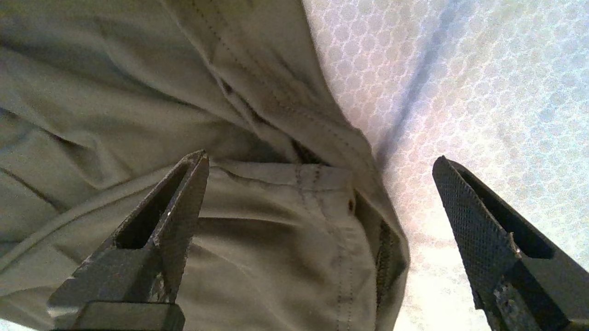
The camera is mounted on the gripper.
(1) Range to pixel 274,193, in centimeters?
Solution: 14.2 centimeters
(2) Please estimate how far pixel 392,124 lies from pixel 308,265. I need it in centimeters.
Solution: 8.9 centimeters
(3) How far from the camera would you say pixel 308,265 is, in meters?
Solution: 0.165 meters
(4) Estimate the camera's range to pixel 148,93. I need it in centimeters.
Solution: 14.1 centimeters
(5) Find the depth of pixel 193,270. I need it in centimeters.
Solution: 17.4 centimeters
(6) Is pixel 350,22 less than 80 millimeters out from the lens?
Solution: no
